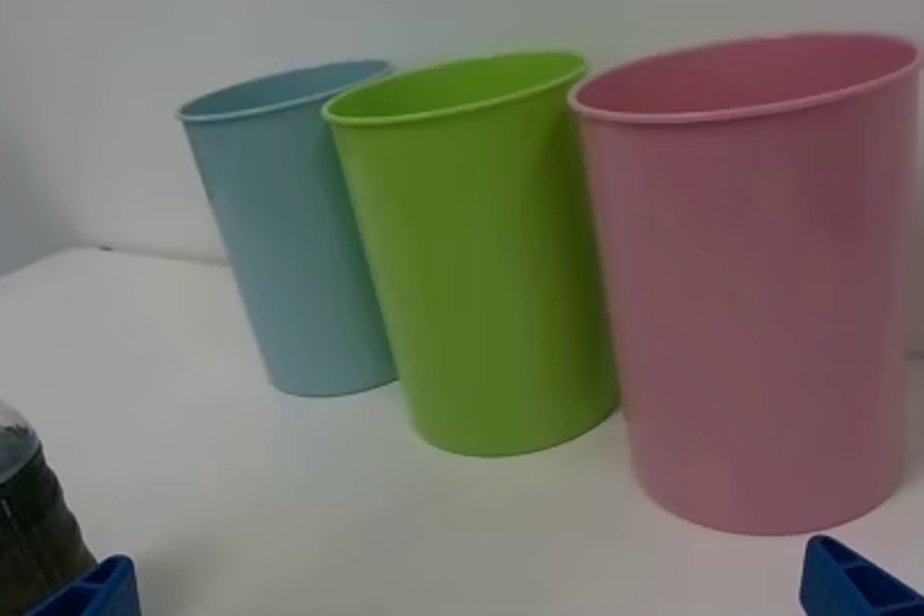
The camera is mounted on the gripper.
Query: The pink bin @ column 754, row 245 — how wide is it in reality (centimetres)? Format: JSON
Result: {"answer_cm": 13.9}
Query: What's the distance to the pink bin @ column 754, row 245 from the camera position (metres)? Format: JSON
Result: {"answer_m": 0.387}
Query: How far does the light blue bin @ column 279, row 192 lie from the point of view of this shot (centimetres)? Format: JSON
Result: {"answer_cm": 60.7}
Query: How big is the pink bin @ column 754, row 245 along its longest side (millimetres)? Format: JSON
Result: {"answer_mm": 265}
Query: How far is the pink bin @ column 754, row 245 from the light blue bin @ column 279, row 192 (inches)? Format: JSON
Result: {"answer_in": 13.3}
